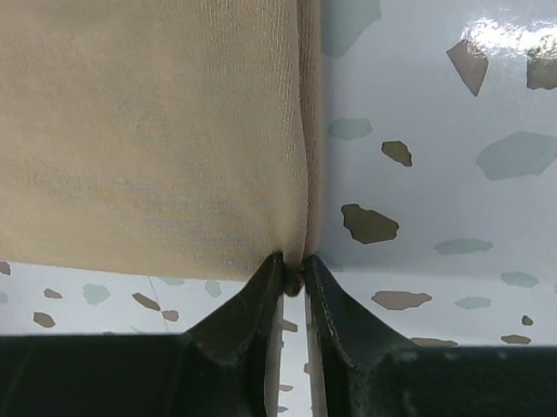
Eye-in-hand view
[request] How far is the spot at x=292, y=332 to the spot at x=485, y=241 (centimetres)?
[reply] roughly 9.1 centimeters
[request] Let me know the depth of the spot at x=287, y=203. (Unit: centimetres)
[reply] roughly 12.4 centimeters
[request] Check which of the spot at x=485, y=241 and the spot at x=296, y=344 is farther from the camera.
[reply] the spot at x=296, y=344
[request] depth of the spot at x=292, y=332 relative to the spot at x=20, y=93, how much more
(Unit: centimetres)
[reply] roughly 6.5 centimeters
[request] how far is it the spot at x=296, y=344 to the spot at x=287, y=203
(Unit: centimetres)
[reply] roughly 9.0 centimeters
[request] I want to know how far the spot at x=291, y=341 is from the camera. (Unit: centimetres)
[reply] roughly 18.9 centimeters
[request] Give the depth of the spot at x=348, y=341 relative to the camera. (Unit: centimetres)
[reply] roughly 7.5 centimeters
